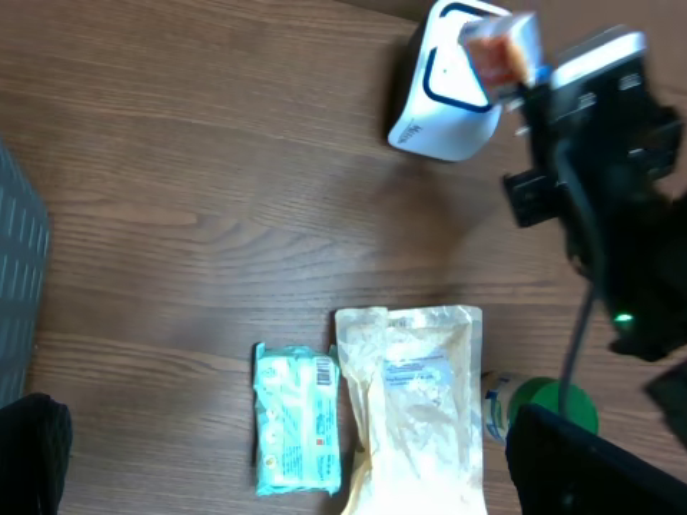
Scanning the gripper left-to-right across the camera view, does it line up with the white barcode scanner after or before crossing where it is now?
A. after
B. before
A.

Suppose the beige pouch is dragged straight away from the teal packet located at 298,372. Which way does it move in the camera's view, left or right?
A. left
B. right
B.

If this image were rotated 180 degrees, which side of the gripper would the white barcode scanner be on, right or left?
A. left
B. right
A.

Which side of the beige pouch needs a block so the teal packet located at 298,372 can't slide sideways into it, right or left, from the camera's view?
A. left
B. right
A.

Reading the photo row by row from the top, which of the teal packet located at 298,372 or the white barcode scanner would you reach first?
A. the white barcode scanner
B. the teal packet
A.

